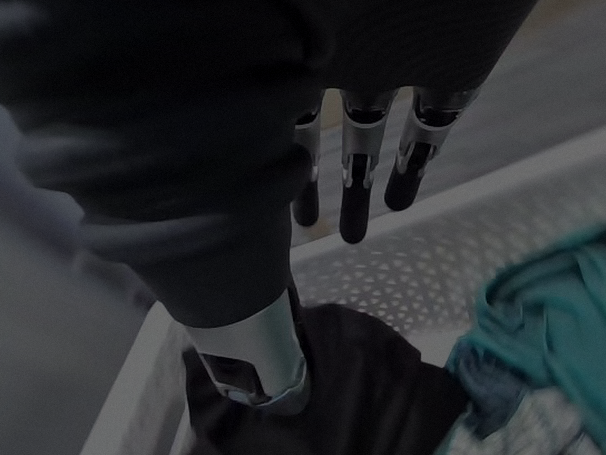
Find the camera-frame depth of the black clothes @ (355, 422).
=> 16.8 centimeters
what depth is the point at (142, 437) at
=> 17.8 centimeters
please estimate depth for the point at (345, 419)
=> 16.8 centimeters
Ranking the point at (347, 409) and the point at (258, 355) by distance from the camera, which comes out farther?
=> The point at (347, 409)
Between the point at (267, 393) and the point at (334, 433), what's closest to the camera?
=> The point at (267, 393)
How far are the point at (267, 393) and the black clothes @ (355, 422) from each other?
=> 10.4 centimeters
